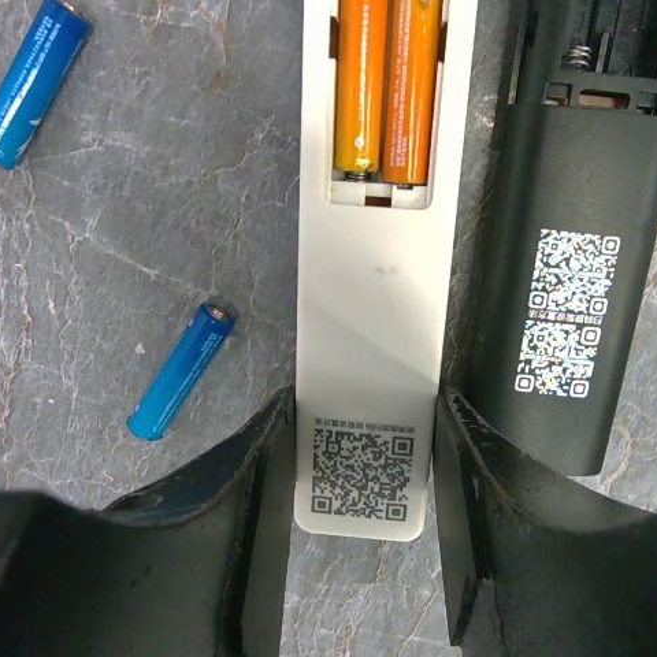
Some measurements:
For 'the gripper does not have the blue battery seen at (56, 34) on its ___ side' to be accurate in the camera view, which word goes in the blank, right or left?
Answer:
Right
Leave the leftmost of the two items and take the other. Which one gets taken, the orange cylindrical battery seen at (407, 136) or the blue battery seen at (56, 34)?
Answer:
The orange cylindrical battery
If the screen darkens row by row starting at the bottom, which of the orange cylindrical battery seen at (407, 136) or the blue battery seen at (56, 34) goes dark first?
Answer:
The orange cylindrical battery
